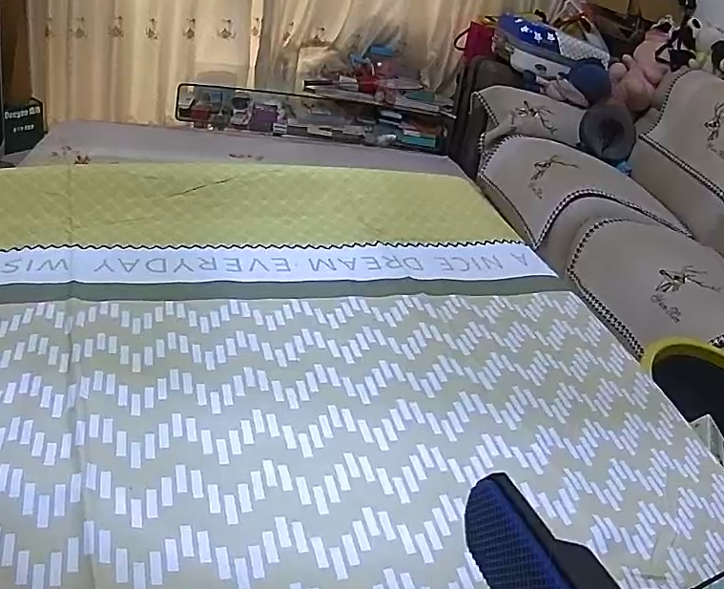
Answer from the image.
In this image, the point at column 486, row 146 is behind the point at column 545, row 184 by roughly 42 centimetres.
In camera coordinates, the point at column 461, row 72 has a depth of 271 centimetres.
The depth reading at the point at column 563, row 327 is 45 centimetres.
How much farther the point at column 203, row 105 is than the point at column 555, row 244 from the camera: 86 centimetres.
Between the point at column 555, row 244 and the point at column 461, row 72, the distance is 135 centimetres.
